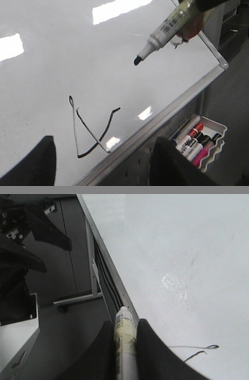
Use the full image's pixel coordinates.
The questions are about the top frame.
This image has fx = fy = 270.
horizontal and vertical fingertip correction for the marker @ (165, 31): Right 50 millimetres; up 30 millimetres
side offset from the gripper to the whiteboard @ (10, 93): Left 111 millimetres
